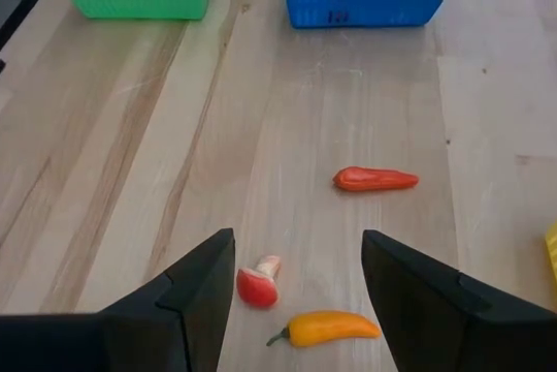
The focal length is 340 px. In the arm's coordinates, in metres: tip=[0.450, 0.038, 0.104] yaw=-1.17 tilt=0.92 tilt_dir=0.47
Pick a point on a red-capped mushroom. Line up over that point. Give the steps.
Red-capped mushroom: pixel (256, 279)
Going straight down, the gripper lands at: (300, 312)
Gap right in the image ≈ -0.024 m
Gap up in the image ≈ 0.013 m
Image right, in the arm's axes = (cos(yaw), sin(yaw)) = (cos(-1.17), sin(-1.17)) = (0.390, -0.921)
Image up, in the arm's axes = (-sin(yaw), cos(yaw)) = (0.921, 0.390)
Move = gap right × image right + gap up × image up = -0.024 × (0.390, -0.921) + 0.013 × (0.921, 0.390) = (0.003, 0.027) m
Target = tip + move = (0.450, 0.038) + (0.003, 0.027) = (0.453, 0.065) m
Length of the move = √(0.003² + 0.027²) = 0.027 m
Lined up to begin with (within 0.02 m)? 0.027 ≥ 0.02, so no
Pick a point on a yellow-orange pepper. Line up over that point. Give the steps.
Yellow-orange pepper: pixel (318, 327)
Going straight down, the gripper lands at: (300, 312)
Gap right in the image ≈ 0.009 m
Gap up in the image ≈ -0.010 m
Image right, in the arm's axes = (cos(yaw), sin(yaw)) = (cos(-1.17), sin(-1.17)) = (0.390, -0.921)
Image up, in the arm's axes = (-sin(yaw), cos(yaw)) = (0.921, 0.390)
Move = gap right × image right + gap up × image up = 0.009 × (0.390, -0.921) + (-0.010) × (0.921, 0.390) = (-0.006, -0.012) m
Target = tip + move = (0.450, 0.038) + (-0.006, -0.012) = (0.444, 0.026) m
Length of the move = √((-0.006)² + (-0.012)²) = 0.013 m
Lined up to begin with (within 0.02 m)? 0.013 < 0.02, so yes
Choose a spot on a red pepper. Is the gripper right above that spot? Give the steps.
Red pepper: pixel (356, 179)
Going straight down, the gripper lands at: (300, 312)
Gap right in the image ≈ 0.041 m
Gap up in the image ≈ 0.082 m
Image right, in the arm's axes = (cos(yaw), sin(yaw)) = (cos(-1.17), sin(-1.17)) = (0.390, -0.921)
Image up, in the arm's axes = (-sin(yaw), cos(yaw)) = (0.921, 0.390)
Move = gap right × image right + gap up × image up = 0.041 × (0.390, -0.921) + 0.082 × (0.921, 0.390) = (0.092, -0.006) m
Target = tip + move = (0.450, 0.038) + (0.092, -0.006) = (0.542, 0.032) m
Length of the move = √(0.092² + (-0.006)²) = 0.092 m
Lined up (within 0.02 m)? 0.092 ≥ 0.02, so no
